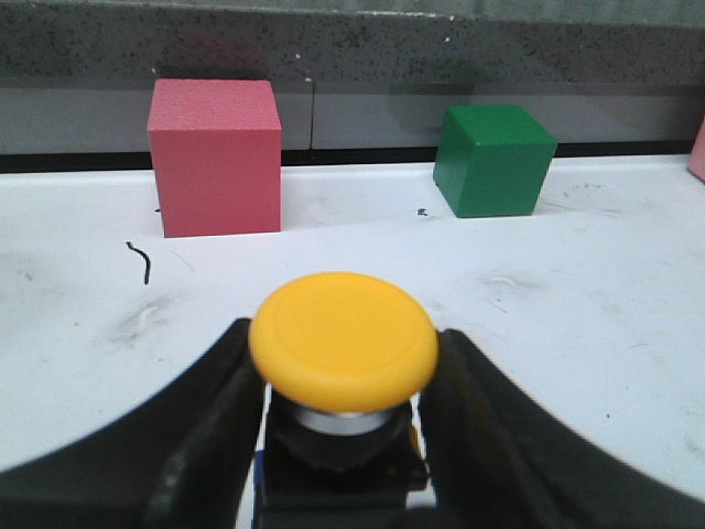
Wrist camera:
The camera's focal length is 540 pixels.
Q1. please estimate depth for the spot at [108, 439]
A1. About 0.072 meters

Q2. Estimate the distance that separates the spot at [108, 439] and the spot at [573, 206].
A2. About 0.319 meters

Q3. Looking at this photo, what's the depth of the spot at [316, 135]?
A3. About 0.345 meters

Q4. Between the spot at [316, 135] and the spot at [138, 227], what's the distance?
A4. About 0.125 meters

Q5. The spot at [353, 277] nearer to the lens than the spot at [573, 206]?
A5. Yes

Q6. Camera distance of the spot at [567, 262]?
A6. About 0.291 meters

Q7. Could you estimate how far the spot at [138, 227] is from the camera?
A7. About 0.281 meters

